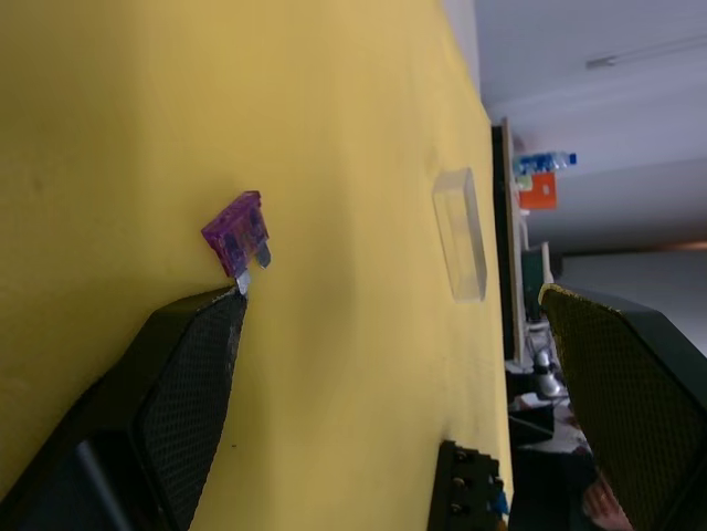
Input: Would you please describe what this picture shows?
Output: A sideways view from between two black gripper fingers shows a yellow surface holding a small purple item with metal prongs, a clear plastic container and a black part, with a cluttered room behind.
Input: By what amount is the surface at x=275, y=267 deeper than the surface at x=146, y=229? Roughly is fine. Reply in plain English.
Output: The front-to-back separation from the surface at x=146, y=229 back to the surface at x=275, y=267 is 33 millimetres.
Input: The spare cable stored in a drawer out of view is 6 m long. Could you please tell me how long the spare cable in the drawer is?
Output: 6 m
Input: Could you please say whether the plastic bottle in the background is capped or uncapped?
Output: It is capped.
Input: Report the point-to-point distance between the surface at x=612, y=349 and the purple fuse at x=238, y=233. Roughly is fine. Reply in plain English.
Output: The real-world distance between the surface at x=612, y=349 and the purple fuse at x=238, y=233 is approximately 76 millimetres.
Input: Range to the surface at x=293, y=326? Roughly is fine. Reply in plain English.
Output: The estimated depth of the surface at x=293, y=326 from the camera is 117 millimetres.
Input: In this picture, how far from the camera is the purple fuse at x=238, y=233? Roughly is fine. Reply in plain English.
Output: The range from the camera to the purple fuse at x=238, y=233 is 96 millimetres.
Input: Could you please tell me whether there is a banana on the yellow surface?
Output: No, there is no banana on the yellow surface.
